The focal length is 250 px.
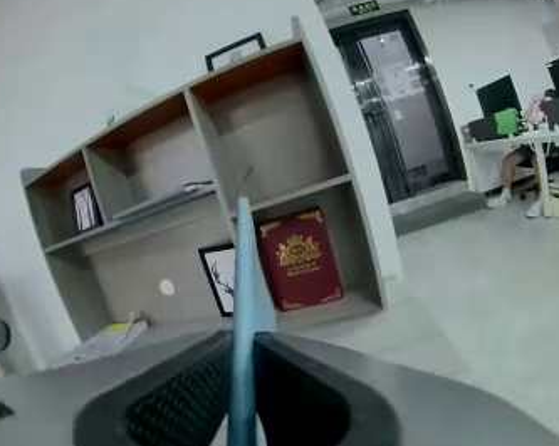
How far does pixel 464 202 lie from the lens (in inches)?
112.41

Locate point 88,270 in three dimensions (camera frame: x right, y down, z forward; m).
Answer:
(-0.643, 0.171, 0.712)

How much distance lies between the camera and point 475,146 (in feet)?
8.661

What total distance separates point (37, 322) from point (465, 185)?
4263 mm

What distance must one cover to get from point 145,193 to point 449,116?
11.945 ft

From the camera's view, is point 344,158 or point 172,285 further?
point 172,285

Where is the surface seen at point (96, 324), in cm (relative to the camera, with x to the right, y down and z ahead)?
(-60.6, 35.3, 69.4)

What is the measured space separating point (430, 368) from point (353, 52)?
3.588 metres

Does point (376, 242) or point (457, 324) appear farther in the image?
point (457, 324)

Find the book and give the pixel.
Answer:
(247, 275)

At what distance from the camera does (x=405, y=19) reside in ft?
8.807

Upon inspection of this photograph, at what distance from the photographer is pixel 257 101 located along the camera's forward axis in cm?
56.7

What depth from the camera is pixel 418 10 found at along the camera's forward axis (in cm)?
255.1

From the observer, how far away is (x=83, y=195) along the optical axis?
65.1cm

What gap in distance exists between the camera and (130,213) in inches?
19.60

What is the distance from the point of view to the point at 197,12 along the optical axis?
0.529 metres

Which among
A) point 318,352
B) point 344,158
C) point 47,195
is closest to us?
point 318,352

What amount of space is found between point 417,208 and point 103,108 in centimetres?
335.9
